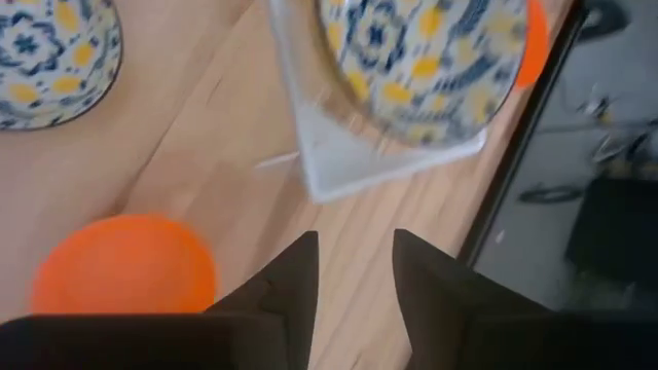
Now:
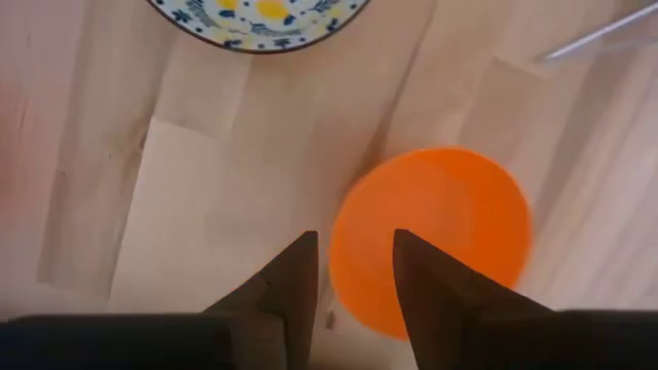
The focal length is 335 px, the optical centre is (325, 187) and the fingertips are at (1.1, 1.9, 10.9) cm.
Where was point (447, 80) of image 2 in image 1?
[182, 169]
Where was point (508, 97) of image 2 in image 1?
[230, 187]
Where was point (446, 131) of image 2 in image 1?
[178, 205]
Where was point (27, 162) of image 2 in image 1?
out of view
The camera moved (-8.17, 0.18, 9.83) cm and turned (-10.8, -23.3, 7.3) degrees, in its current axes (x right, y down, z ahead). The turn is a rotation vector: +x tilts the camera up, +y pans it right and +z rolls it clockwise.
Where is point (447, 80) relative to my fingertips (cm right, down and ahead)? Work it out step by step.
Same point in image 1: (182, 169)
Lens distortion: small
Without the rotation = (182, 169) rotated by (10.8, 23.3, -7.3) degrees = (320, 117)
Disparity in x = 320 - 447 = -127 px
Pixels from centre = 320 - 325 = -5 px
Depth = (focal length * move right - pixels from centre * move ahead) / disparity = (335 * (-8.17) - (-5) * 9.83) / (-127) = (-2736.95 - (-49.15)) / (-127) = -2687.8 / (-127) = 21.2 cm
Right of the camera = (x - centre x) * depth / focal length = (447 - 325) * 21.2 / 335 = 7.7 cm
Down from the camera = (y - centre y) * depth / focal length = (80 - 187) * 21.2 / 335 = -6.8 cm
Offset = (right, down, depth) - fingertips = (7.7, -6.8, 21.2) - (1.1, 1.9, 10.9) = (6.6, -8.7, 10.3) cm
Between the fingers? no
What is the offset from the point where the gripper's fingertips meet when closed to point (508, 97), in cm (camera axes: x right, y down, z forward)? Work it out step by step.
Same point in image 1: (230, 187)
Lens distortion: small
Without the rotation = (230, 187) rotated by (10.8, 23.3, -7.3) degrees = (365, 127)
Disparity in x = 365 - 508 = -143 px
Pixels from centre = 365 - 325 = 40 px
Depth = (focal length * move right - pixels from centre * move ahead) / disparity = (335 * (-8.17) - 40 * 9.83) / (-143) = (-2736.95 - 393.2) / (-143) = -3130.15 / (-143) = 21.9 cm
Right of the camera = (x - centre x) * depth / focal length = (508 - 325) * 21.9 / 335 = 12.0 cm
Down from the camera = (y - centre y) * depth / focal length = (97 - 187) * 21.9 / 335 = -5.9 cm
Offset = (right, down, depth) - fingertips = (12.0, -5.9, 21.9) - (1.1, 1.9, 10.9) = (10.9, -7.8, 11.0) cm
Between the fingers? no
